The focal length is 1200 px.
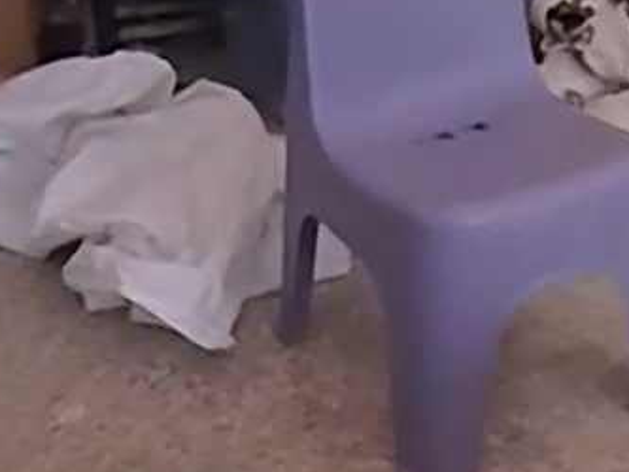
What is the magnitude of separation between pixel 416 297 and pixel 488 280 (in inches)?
3.00

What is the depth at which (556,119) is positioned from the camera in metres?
1.30

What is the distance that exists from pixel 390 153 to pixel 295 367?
0.29 m

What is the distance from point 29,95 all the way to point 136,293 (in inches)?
14.16

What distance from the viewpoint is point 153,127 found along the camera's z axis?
159.9cm

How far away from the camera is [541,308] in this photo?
1.36 meters

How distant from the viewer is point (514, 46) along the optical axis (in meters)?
1.29

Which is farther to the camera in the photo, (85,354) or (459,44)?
(85,354)

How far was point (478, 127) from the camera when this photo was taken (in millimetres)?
1289

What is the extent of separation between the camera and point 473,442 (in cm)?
124.7

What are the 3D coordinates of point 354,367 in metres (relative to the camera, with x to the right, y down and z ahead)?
(0.046, 0.153, 1.400)

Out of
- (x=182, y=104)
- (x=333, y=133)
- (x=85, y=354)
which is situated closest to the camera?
(x=333, y=133)

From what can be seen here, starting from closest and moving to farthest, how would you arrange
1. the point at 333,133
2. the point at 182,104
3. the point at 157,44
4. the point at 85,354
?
the point at 333,133
the point at 85,354
the point at 182,104
the point at 157,44

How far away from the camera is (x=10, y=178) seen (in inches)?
59.69

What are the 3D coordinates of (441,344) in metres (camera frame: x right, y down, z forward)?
(0.130, 0.112, 1.230)

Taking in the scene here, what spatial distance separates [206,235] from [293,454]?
25.9cm

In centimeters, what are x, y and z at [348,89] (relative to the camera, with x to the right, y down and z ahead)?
(3.6, -15.4, 125.6)

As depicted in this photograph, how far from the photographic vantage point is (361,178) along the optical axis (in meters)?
1.27

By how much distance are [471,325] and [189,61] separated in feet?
2.87

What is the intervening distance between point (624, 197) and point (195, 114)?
64.2 cm

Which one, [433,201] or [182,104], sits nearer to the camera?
[433,201]

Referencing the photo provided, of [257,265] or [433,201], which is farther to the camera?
[257,265]

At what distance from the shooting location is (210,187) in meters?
1.37
